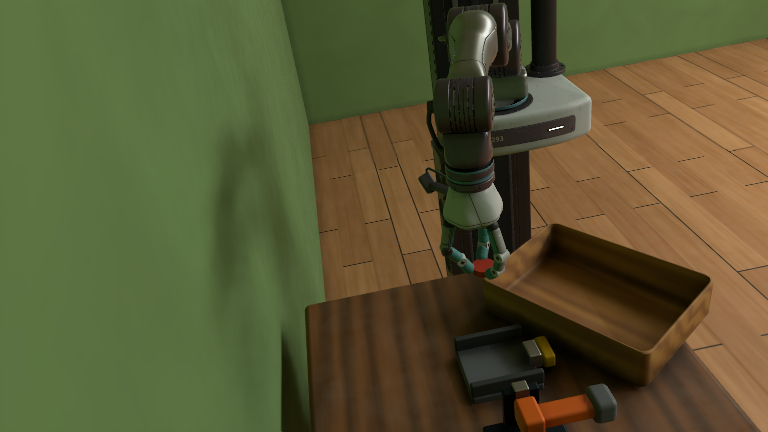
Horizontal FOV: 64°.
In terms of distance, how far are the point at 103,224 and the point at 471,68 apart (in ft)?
1.497

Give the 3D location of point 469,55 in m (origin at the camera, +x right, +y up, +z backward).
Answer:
(0.103, 0.194, -0.746)

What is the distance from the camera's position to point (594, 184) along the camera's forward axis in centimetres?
294.5

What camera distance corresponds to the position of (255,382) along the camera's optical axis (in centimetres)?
85.0

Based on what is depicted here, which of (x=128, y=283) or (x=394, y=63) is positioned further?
(x=394, y=63)

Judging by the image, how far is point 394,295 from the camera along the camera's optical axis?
1161 mm

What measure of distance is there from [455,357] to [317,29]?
3.179 metres

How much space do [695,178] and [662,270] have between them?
2088 millimetres

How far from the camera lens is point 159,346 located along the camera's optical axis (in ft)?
1.663

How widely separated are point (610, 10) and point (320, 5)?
187.8 cm

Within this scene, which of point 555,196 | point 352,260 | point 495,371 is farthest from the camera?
point 555,196

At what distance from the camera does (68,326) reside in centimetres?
36.3

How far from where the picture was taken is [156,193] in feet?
1.898

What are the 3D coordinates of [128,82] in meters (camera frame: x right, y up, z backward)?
(-0.232, 0.121, -0.561)

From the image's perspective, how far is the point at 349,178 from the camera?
11.045 ft

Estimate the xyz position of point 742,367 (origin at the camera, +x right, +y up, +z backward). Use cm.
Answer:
(110.2, -46.5, -189.9)

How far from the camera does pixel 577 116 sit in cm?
118.8

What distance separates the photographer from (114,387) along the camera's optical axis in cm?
40.8

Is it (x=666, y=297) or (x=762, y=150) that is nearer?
(x=666, y=297)

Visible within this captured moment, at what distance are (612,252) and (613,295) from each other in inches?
3.09

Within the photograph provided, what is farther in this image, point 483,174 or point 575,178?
point 575,178

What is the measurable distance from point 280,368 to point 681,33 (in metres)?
4.069

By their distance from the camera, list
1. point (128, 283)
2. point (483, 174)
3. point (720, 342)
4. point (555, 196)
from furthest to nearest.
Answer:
point (555, 196), point (720, 342), point (483, 174), point (128, 283)
